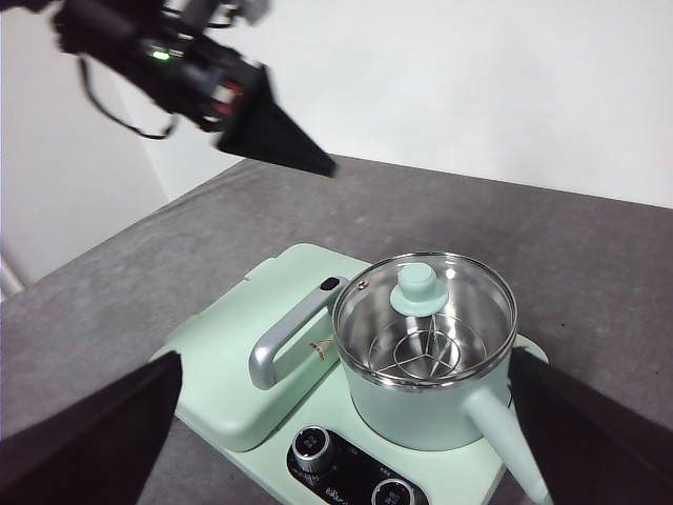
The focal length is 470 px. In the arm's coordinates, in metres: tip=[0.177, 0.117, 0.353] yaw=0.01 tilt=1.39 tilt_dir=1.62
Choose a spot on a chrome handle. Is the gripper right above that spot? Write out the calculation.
Chrome handle: pixel (323, 297)
Where the gripper would land: below the image
Offset right in the image ~ -0.063 m
Offset up in the image ~ 0.293 m
Image right, in the arm's axes = (cos(yaw), sin(yaw)) = (cos(0.01), sin(0.01)) = (1.000, 0.010)
Image up, in the arm's axes = (-sin(yaw), cos(yaw)) = (-0.010, 1.000)
Move = offset right * image right + offset up * image up = -0.063 * (1.000, 0.010) + 0.293 * (-0.010, 1.000) = (-0.066, 0.292) m
Target = tip + move = (0.177, 0.117) + (-0.066, 0.292) = (0.111, 0.409) m
Length of the move = sqrt((-0.066)**2 + 0.292**2) = 0.299 m
Lined up (within 0.02 m)? 0.299 >= 0.02, so no
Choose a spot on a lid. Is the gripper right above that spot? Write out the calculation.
Lid: pixel (443, 300)
Where the gripper would land: below the image
Offset right in the image ~ 0.048 m
Offset up in the image ~ 0.224 m
Image right, in the arm's axes = (cos(yaw), sin(yaw)) = (cos(0.01), sin(0.01)) = (1.000, 0.010)
Image up, in the arm's axes = (-sin(yaw), cos(yaw)) = (-0.010, 1.000)
Move = offset right * image right + offset up * image up = 0.048 * (1.000, 0.010) + 0.224 * (-0.010, 1.000) = (0.046, 0.224) m
Target = tip + move = (0.177, 0.117) + (0.046, 0.224) = (0.223, 0.341) m
Length of the move = sqrt(0.046**2 + 0.224**2) = 0.229 m
Lined up (within 0.02 m)? 0.229 >= 0.02, so no
